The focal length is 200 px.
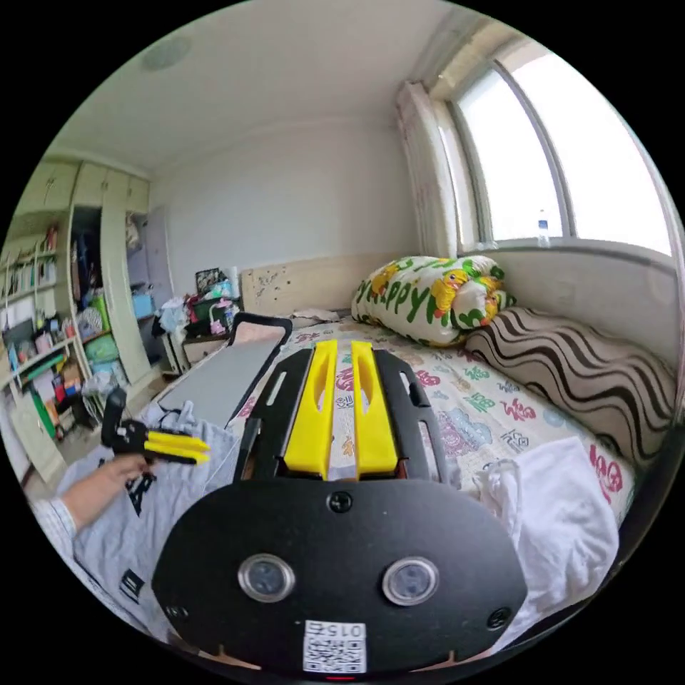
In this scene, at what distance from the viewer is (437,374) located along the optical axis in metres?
0.794

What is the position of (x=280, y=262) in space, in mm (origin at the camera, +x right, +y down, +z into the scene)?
(-701, -970, 2132)

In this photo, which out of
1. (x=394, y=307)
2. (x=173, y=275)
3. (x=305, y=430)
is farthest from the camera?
(x=173, y=275)

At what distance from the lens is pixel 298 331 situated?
171.9 cm

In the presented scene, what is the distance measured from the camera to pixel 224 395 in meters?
0.766

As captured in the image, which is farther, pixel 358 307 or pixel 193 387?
pixel 358 307

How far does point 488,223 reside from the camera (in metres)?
1.205

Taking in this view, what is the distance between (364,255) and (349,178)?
0.968 m

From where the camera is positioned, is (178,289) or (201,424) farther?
(178,289)

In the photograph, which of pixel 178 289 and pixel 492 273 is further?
pixel 178 289

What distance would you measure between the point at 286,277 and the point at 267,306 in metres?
0.382

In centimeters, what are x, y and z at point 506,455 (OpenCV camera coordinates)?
(40.8, 26.7, 35.2)

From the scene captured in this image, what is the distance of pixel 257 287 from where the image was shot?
2145mm

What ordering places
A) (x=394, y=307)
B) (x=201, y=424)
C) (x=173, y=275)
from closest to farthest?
(x=201, y=424) → (x=394, y=307) → (x=173, y=275)

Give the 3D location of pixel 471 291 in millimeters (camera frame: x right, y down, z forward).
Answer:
(640, -273, 852)

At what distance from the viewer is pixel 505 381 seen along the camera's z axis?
0.659m

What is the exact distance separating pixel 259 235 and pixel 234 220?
1.322 feet

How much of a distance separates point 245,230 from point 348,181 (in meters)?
1.335

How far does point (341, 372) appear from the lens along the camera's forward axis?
2.821 feet

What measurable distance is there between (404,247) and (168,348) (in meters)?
2.963

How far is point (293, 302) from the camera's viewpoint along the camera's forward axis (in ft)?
7.094

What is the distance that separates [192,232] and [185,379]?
7.186 ft

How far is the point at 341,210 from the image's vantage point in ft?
6.486
